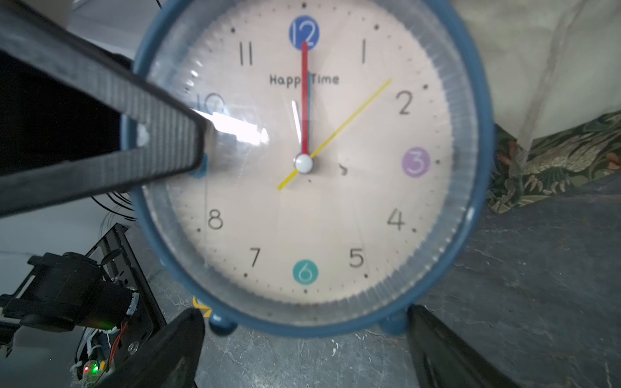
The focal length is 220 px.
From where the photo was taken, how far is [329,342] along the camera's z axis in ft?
0.776

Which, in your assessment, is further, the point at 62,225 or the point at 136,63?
the point at 62,225

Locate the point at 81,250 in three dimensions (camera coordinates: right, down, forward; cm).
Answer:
(-58.6, 14.1, 57.1)

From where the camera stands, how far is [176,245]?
81 mm

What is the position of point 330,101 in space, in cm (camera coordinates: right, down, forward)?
(0.9, -3.1, 7.9)

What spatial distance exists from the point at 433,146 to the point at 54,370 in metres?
0.650

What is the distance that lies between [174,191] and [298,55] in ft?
0.213

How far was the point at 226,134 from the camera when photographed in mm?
80

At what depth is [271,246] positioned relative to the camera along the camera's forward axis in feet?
0.273

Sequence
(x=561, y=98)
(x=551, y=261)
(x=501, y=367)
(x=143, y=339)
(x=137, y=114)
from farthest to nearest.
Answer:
1. (x=143, y=339)
2. (x=551, y=261)
3. (x=501, y=367)
4. (x=561, y=98)
5. (x=137, y=114)

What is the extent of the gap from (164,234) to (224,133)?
4.1cm

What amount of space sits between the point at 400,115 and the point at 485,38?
0.581 ft

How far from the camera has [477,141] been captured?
7.5cm

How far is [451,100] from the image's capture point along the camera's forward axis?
0.252 feet

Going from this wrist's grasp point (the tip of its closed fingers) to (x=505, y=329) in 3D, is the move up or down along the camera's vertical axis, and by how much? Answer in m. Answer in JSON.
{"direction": "down", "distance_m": 0.060}

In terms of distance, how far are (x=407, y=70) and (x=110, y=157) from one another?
10.0cm

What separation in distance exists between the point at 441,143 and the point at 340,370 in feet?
0.761

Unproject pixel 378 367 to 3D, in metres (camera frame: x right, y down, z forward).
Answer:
(0.072, 0.156, 0.208)

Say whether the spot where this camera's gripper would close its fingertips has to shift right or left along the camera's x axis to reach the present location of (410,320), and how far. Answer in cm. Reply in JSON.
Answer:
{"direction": "right", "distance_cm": 4.4}

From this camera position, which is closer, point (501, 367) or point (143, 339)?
point (501, 367)

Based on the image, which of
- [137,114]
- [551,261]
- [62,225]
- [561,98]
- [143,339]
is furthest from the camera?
[62,225]

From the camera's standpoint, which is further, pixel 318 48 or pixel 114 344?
pixel 114 344

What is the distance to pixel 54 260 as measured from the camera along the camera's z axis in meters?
0.303

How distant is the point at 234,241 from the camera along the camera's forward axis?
8.3cm

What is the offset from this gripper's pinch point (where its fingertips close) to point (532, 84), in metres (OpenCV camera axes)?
(0.165, -0.124, 0.061)

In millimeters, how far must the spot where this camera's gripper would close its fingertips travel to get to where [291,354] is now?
194

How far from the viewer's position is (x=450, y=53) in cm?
7.4
